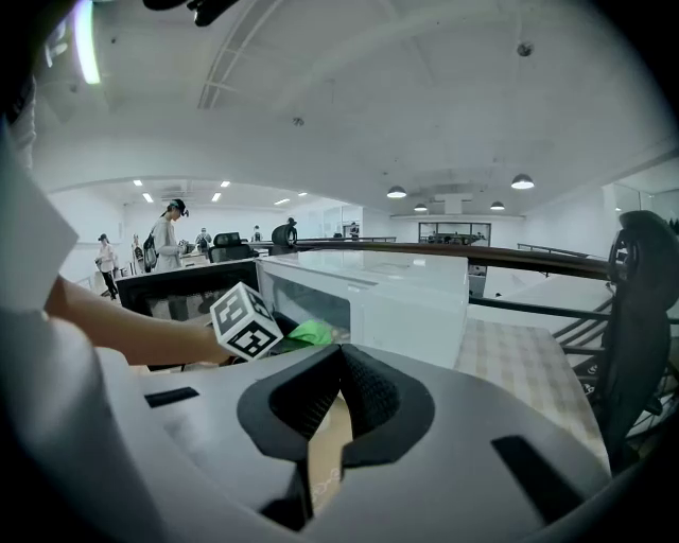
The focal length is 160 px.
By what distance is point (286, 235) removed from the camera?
1014 mm

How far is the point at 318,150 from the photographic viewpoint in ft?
9.772

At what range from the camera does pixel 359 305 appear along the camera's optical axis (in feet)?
0.620

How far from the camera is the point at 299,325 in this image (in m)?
0.338

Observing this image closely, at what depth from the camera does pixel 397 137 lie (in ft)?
9.412

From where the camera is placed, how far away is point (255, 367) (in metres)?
0.071

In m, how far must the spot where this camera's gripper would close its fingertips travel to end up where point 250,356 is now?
0.167

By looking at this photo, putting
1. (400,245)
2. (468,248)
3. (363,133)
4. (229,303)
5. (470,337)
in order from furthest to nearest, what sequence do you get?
(363,133)
(400,245)
(468,248)
(470,337)
(229,303)

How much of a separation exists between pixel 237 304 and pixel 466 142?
4.569 metres

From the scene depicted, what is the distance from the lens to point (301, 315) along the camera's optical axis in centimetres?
48.3

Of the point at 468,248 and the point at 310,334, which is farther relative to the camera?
the point at 468,248

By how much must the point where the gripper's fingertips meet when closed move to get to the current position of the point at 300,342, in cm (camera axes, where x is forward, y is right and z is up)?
(18.6, -7.3, -9.6)

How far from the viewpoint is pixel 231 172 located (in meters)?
2.408

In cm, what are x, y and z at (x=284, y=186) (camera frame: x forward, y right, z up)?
(324.9, -125.5, 178.3)

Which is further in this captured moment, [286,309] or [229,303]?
[286,309]

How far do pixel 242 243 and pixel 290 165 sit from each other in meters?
2.142

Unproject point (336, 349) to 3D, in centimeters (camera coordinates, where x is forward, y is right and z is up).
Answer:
(9.7, -0.3, -5.4)

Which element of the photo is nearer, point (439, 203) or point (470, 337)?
point (470, 337)

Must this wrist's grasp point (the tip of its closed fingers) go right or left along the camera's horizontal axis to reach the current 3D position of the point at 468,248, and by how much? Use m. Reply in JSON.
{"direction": "right", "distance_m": 0.526}

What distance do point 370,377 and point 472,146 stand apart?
15.258 ft

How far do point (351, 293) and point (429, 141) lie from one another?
14.184ft

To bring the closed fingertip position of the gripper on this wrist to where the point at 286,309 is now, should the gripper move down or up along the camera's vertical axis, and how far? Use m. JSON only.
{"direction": "down", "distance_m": 0.075}

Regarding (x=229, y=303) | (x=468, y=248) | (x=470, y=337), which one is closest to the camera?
(x=229, y=303)

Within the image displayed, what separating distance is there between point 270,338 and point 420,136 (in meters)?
4.264

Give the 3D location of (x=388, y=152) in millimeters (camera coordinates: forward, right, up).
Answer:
(3373, 1167, 2802)

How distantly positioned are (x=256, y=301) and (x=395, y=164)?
191.36 inches

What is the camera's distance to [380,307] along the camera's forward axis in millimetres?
131
